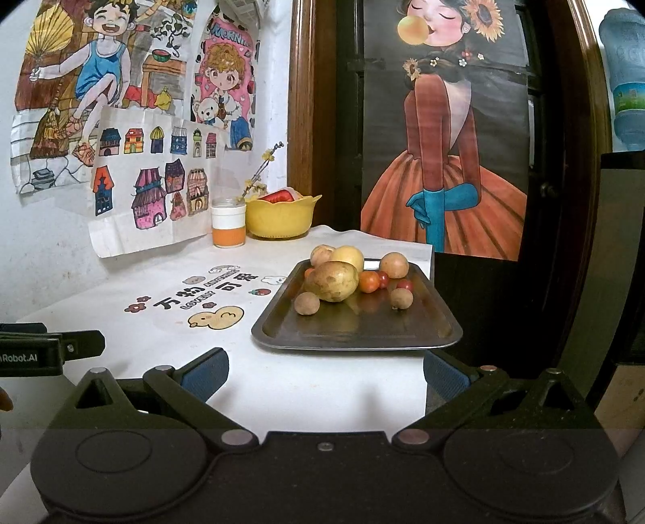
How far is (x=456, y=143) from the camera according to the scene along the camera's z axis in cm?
87.9

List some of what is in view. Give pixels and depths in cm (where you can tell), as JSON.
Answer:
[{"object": "yellow plastic bowl", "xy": [280, 220], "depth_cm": 69.8}, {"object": "big brownish-yellow mango-looking fruit", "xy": [333, 281], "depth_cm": 36.3}, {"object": "orange cherry tomato", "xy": [369, 281], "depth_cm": 40.8}, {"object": "dark metal tray", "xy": [355, 339], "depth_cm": 29.1}, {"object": "tablecloth", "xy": [214, 298], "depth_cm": 39.4}, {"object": "round yellow fruit", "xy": [348, 255]}]

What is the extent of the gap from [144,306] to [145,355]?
12.7 cm

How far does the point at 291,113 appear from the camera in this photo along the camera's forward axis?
0.80 metres

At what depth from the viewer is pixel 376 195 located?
1.02 metres

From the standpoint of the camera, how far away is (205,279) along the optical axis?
1.517ft

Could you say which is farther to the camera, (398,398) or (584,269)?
(584,269)

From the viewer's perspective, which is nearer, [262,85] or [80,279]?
[80,279]

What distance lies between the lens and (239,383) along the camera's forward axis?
0.23 meters

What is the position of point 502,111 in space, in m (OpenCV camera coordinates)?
(0.608, -0.575, 0.788)

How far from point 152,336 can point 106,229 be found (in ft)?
0.84

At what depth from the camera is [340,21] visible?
82.4cm

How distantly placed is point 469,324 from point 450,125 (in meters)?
0.73

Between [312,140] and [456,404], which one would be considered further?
[312,140]

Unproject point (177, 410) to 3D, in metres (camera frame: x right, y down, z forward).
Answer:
(-0.036, 0.032, 0.062)

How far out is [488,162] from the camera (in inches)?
34.06

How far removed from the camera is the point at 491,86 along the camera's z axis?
2.523 ft

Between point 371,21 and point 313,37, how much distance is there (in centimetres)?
31.2
